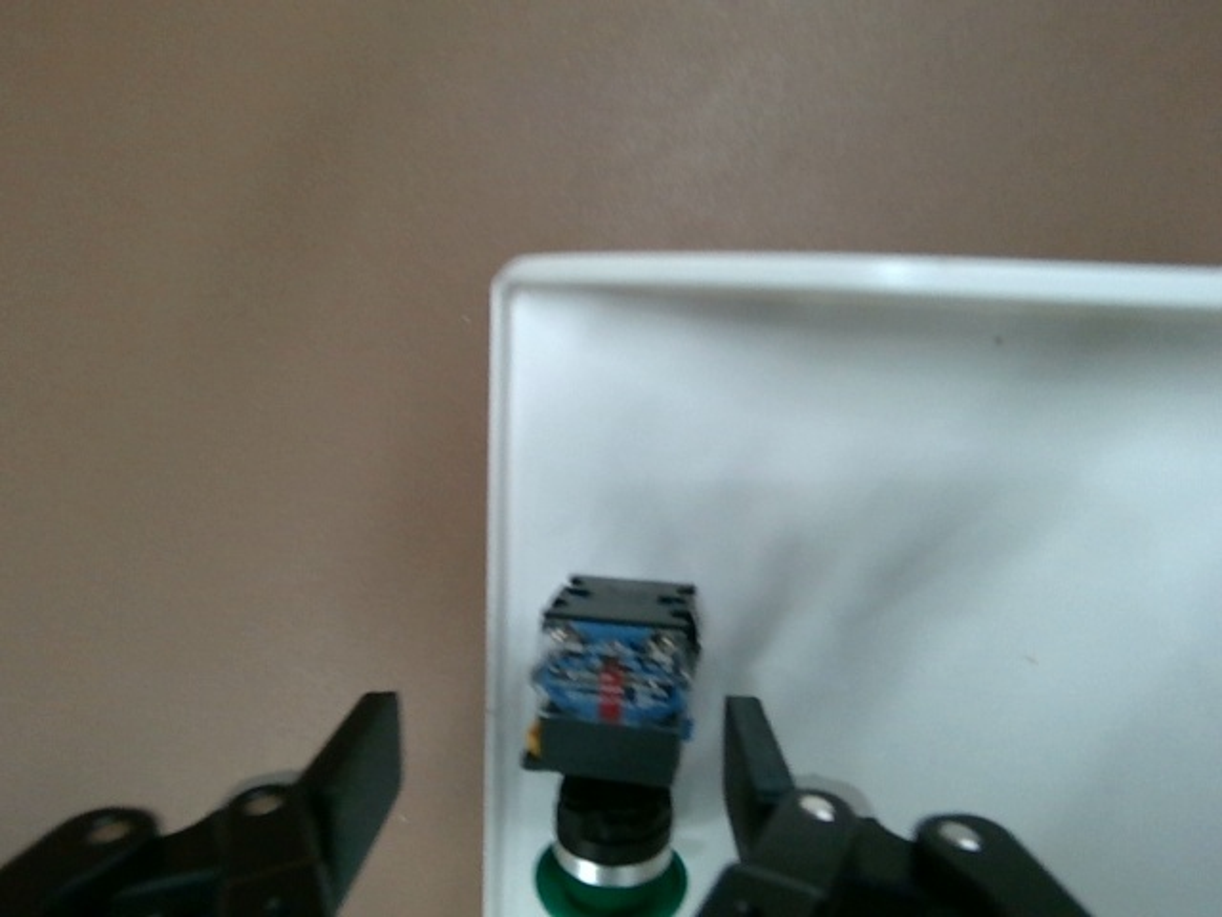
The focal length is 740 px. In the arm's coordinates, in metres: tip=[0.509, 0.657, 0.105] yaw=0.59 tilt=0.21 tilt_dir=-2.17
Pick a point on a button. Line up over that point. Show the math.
Button: pixel (611, 725)
Spot straight below the gripper: (577, 708)
Gap right in the picture ~ 0.009 m
Gap up in the picture ~ -0.003 m
Picture right, in the arm's axes = (cos(yaw), sin(yaw)) = (cos(0.59), sin(0.59)) = (0.831, 0.556)
Picture up, in the arm's axes = (-sin(yaw), cos(yaw)) = (-0.556, 0.831)
Move = gap right * picture right + gap up * picture up = 0.009 * (0.831, 0.556) + (-0.003) * (-0.556, 0.831) = (0.009, 0.003) m
New position = tip + move = (0.509, 0.657) + (0.009, 0.003) = (0.518, 0.660) m
Length of the move = sqrt(0.009**2 + 0.003**2) = 0.009 m
Lined up before the move (within 0.02 m)? 0.009 < 0.02, so yes
